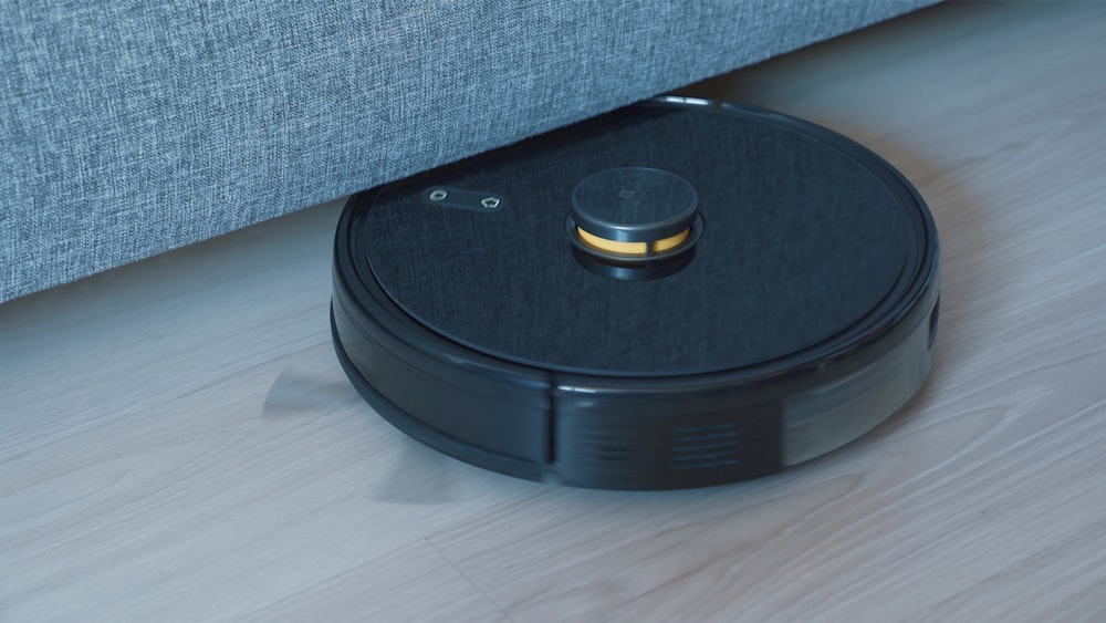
Input: What's the camera depth reading for the glossy black side panel located at (663, 438)? A rough figure will do.
Output: 99 cm, roughly.
Input: How far does the camera sit from the circular top cover located at (703, 317)? A rough figure will do.
Output: Approximately 104 cm.
Input: Which of the spot at pixel (942, 97) and the spot at pixel (803, 183) is at the front, depth-wise?
Output: Looks like the spot at pixel (803, 183).
Input: Check whether the distance from the camera to the black robot vacuum located at (642, 300) is below 50 cm. True or false?
Output: false
